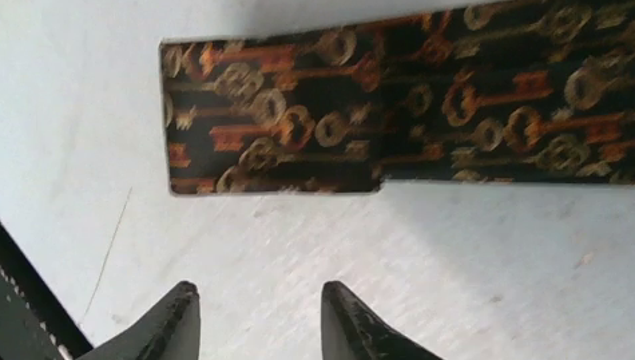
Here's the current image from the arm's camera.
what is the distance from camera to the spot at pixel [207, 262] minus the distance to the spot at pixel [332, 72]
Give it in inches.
3 in.

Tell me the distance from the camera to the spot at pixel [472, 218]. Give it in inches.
8 in.

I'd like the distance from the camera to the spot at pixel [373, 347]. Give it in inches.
4 in.

